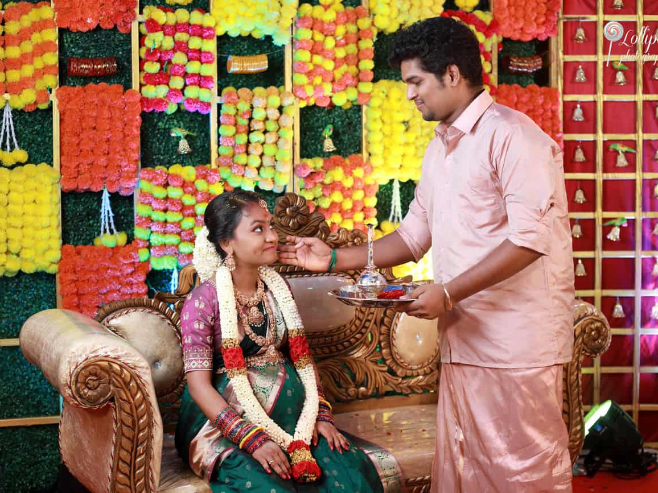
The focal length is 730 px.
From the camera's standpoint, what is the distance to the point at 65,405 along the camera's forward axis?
10.0 ft

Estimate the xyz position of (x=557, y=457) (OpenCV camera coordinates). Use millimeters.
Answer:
(717, 663, 2284)

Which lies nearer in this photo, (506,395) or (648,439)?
(506,395)

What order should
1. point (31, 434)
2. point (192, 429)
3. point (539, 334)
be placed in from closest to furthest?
point (539, 334) → point (192, 429) → point (31, 434)

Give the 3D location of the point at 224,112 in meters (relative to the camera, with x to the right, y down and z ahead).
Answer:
(-0.66, -0.85, 4.59)

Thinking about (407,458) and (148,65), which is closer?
(407,458)

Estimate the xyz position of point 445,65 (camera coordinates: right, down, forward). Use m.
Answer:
(0.37, -0.57, 2.30)

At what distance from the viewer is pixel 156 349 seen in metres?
3.14

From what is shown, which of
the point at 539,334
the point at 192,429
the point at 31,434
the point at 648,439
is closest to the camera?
the point at 539,334

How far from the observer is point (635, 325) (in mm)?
5140

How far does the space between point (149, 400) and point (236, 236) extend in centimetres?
71

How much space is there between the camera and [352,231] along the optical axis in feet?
11.8

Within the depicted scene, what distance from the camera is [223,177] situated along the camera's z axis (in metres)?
4.62

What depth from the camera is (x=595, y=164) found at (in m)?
5.14

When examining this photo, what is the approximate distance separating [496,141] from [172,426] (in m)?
1.95

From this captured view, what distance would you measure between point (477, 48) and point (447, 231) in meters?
0.60

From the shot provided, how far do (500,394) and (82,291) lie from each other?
9.63 ft

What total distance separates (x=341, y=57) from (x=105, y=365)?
9.49ft

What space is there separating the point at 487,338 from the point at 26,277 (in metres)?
3.15

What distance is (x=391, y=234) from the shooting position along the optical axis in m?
2.85

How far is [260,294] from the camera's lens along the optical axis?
116 inches

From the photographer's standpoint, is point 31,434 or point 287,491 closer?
point 287,491

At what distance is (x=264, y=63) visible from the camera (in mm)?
4616
